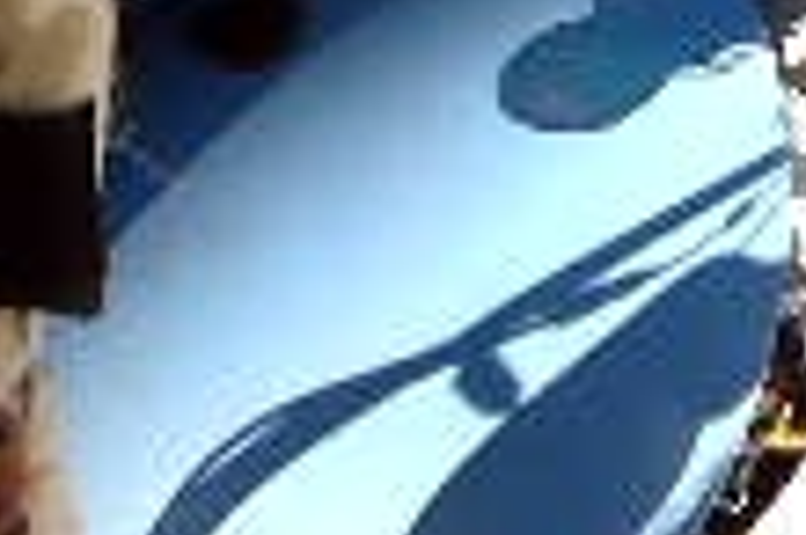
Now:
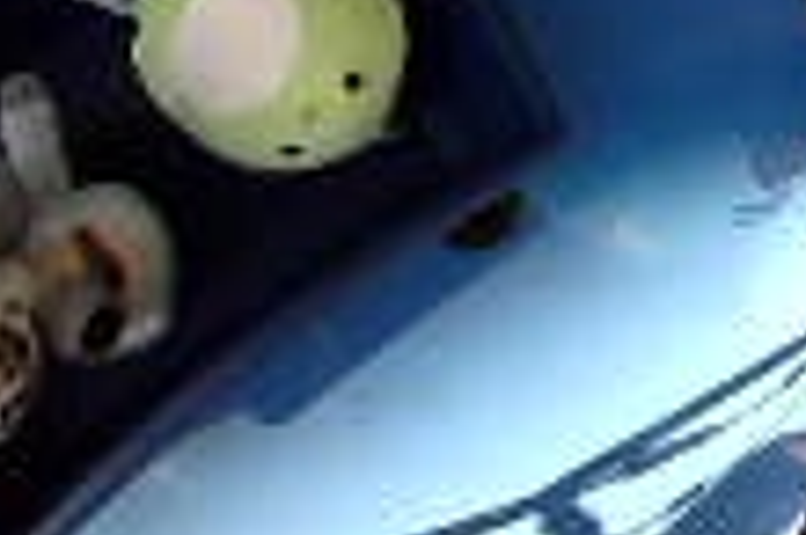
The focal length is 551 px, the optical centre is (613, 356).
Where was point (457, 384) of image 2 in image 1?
[263, 228]
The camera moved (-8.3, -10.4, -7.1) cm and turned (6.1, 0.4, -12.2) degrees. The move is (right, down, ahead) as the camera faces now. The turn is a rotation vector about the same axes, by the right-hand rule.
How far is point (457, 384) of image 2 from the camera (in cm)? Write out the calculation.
In image 1: (263, 228)
Lens distortion: too large to triangulate
Estimated depth ≈ 35.7 cm
